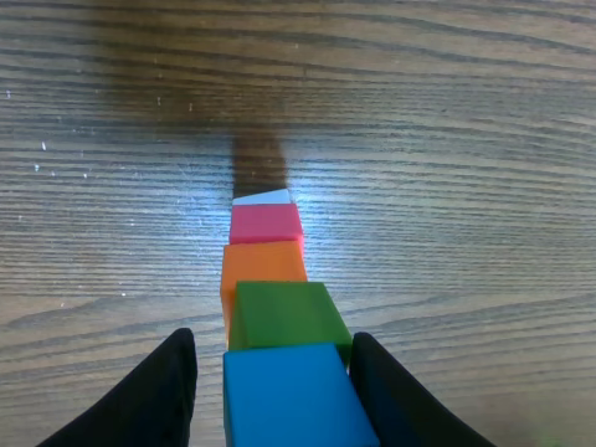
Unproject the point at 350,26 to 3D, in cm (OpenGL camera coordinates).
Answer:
(2.0, 7.7, -16.1)

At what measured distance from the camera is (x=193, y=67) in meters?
0.160

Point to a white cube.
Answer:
(266, 196)

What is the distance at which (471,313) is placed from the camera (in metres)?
0.233

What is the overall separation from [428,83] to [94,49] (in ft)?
0.445

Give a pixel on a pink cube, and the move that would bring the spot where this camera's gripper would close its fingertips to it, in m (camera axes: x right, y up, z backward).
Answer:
(265, 222), offset (-0.006, 0.030, -0.051)

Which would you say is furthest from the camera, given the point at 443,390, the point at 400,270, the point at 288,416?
the point at 443,390

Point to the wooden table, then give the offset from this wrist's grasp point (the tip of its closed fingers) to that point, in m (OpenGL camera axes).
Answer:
[22, 186], offset (-0.118, 0.046, -0.076)

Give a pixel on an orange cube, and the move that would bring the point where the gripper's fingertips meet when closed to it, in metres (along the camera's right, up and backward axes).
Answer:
[262,266], offset (-0.005, 0.017, -0.028)

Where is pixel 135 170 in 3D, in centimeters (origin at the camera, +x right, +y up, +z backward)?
(-7.2, 2.3, -17.6)

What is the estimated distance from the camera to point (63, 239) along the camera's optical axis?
0.610 ft

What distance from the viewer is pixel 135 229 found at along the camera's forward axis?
0.616 feet

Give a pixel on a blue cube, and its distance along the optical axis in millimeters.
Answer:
(291, 396), 76 millimeters

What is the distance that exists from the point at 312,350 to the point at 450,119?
0.136 metres

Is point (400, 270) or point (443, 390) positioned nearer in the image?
point (400, 270)

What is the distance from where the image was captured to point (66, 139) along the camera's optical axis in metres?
0.166

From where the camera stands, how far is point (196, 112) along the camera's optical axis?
0.551ft

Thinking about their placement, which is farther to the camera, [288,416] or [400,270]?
[400,270]

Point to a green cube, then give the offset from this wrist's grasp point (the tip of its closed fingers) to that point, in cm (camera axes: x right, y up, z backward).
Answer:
(287,314), offset (0.3, 0.8, 0.1)

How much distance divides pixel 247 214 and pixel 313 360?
0.271ft

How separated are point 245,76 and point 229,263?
0.082 m

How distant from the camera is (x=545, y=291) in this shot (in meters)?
0.231

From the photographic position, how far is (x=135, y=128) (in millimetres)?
168
